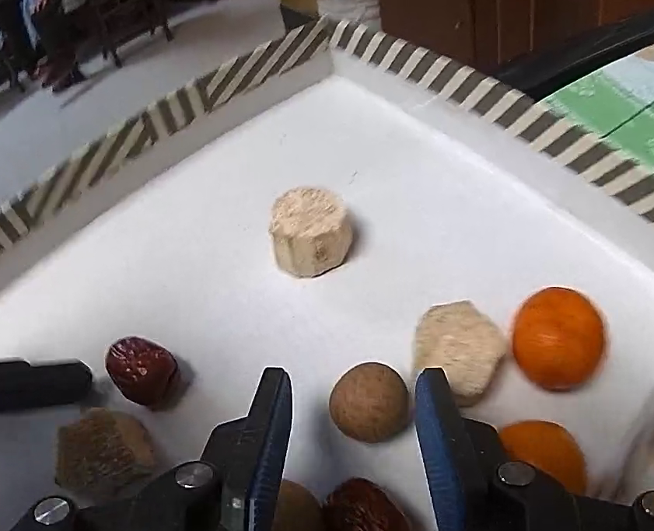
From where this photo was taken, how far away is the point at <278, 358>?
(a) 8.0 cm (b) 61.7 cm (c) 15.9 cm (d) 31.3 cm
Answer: c
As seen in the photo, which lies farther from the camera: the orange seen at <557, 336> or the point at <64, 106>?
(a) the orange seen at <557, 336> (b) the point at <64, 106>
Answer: b
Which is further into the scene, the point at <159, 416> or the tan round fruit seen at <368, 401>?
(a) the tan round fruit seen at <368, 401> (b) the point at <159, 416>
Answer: b
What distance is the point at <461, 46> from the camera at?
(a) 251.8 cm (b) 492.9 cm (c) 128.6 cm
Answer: c
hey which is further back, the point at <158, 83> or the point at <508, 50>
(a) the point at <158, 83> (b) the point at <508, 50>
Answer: a
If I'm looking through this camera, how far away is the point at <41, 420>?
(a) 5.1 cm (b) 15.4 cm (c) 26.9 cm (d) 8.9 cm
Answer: b
